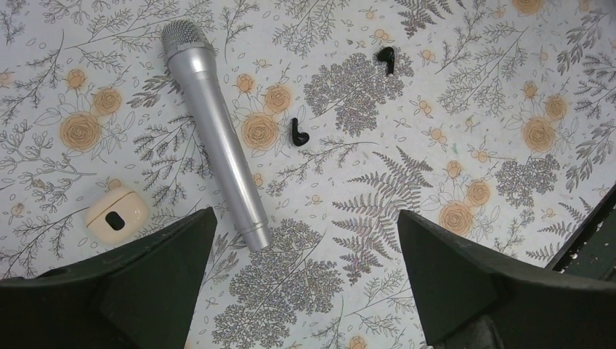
### Figure out whether the silver microphone at (189, 50) lies left or right of the hand.
a: right
b: left
b

### How far should you strafe to line up with the earbud at (300, 137)? Report lengths in m.
0.008 metres to the left.

### How far does the arm still need to advance before the fingertips are even with the earbud at (300, 137)?
a: 0.046 metres
b: 0.308 metres
c: 0.164 metres
d: 0.087 metres
c

